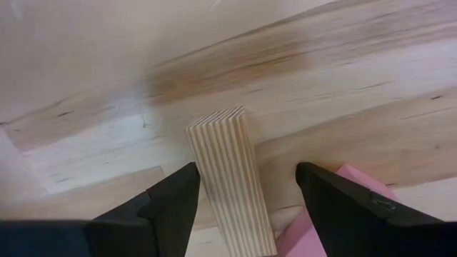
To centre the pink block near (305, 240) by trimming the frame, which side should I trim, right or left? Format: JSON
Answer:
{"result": "left"}
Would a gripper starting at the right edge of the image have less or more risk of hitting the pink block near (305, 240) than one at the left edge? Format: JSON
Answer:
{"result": "more"}
